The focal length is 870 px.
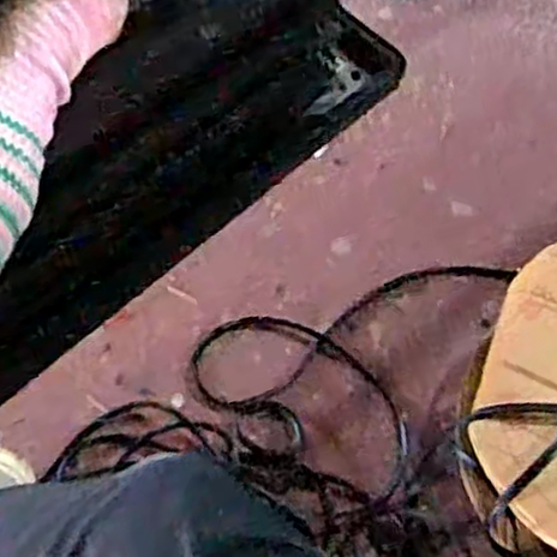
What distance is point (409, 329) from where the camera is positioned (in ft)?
4.187

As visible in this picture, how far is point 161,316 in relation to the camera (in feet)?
4.236

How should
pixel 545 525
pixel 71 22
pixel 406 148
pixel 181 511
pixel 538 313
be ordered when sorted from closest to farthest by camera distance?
pixel 71 22, pixel 181 511, pixel 545 525, pixel 538 313, pixel 406 148

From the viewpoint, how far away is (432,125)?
4.666 feet

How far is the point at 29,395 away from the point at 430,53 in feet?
2.792

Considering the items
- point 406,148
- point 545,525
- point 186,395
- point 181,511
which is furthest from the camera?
point 406,148

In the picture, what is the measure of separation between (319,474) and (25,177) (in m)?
1.007

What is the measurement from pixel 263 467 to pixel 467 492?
27.6cm

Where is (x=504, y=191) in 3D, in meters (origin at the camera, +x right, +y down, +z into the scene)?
(0.361, -0.139, 1.375)

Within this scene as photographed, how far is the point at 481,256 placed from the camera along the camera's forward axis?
1323mm

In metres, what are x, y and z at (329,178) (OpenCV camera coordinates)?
(0.081, -0.155, 1.381)

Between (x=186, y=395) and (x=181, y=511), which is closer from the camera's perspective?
(x=181, y=511)

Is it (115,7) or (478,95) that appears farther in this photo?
(478,95)

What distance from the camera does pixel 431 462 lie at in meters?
1.149

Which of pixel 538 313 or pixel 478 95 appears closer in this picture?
pixel 538 313

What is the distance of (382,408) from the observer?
3.992ft

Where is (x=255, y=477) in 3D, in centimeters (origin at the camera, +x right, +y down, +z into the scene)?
(-3.1, 26.6, 116.4)

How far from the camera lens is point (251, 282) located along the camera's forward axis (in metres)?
1.317

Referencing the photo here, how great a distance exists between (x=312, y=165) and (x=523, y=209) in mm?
341

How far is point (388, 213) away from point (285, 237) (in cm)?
16.6

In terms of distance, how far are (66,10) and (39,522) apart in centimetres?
77.1

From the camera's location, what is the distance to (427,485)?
1.136 meters

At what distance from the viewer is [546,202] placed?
1364 mm
